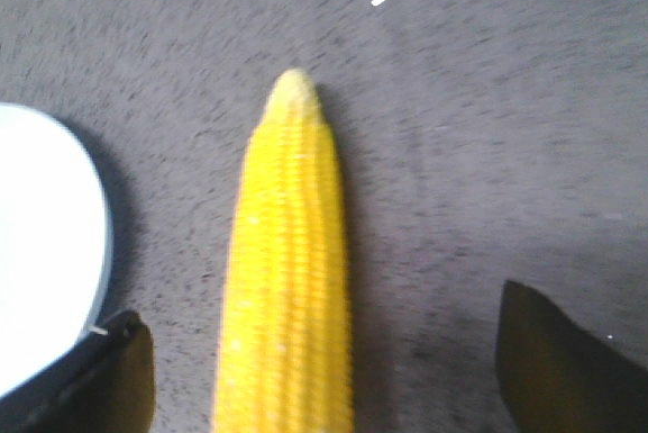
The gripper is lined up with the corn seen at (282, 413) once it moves 1.5 cm to the left and 6.5 cm down.
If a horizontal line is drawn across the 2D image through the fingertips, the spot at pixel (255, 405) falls below it.
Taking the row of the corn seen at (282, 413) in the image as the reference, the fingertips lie above it.
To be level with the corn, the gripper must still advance 5.4 cm.
